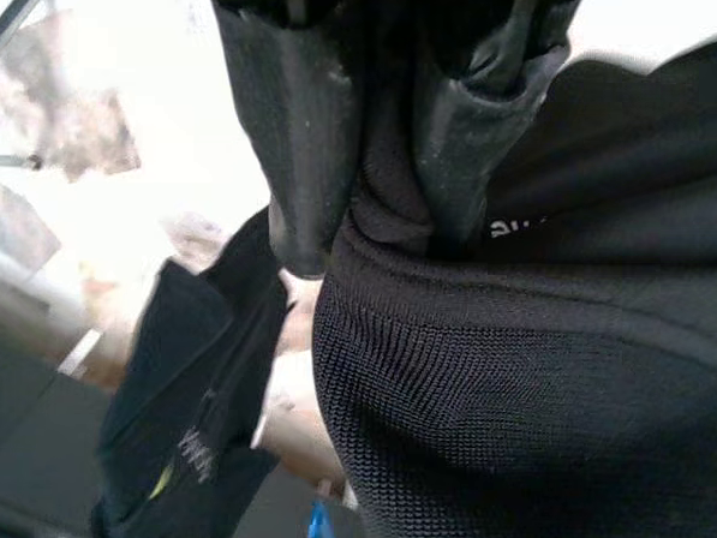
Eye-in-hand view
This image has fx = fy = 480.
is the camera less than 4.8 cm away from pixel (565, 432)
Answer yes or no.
no
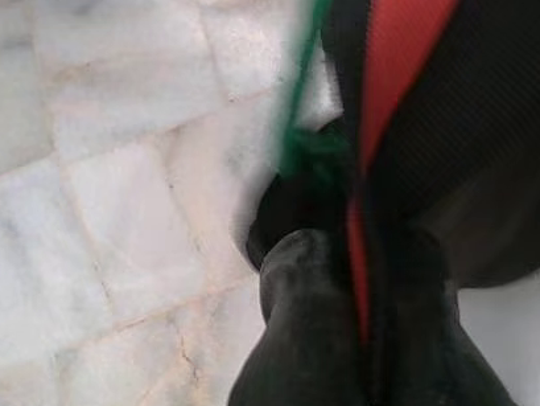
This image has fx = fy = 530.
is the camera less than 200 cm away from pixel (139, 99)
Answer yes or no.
yes
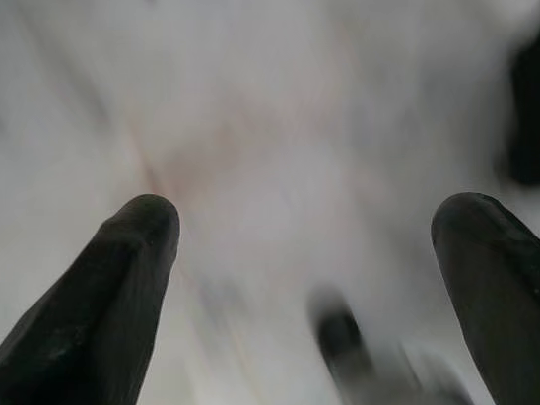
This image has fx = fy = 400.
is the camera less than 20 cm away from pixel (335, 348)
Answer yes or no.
no
